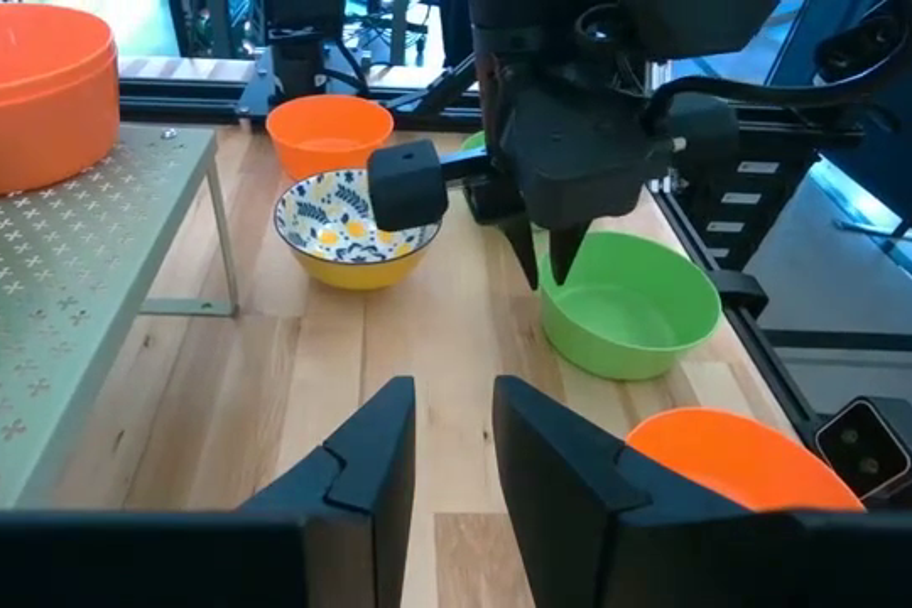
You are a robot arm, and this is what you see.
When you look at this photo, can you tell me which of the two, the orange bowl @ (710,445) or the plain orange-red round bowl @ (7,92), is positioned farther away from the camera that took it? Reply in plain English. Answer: Looking at the orange bowl @ (710,445) and the plain orange-red round bowl @ (7,92), the one further back is the orange bowl.
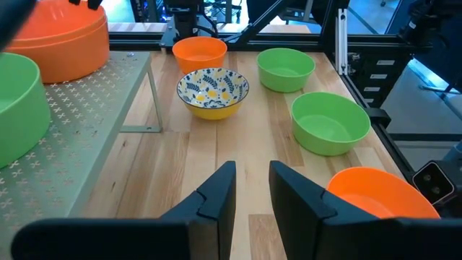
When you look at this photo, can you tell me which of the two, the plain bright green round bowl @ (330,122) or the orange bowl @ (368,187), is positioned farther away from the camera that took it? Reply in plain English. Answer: Looking at the plain bright green round bowl @ (330,122) and the orange bowl @ (368,187), the one further back is the plain bright green round bowl.
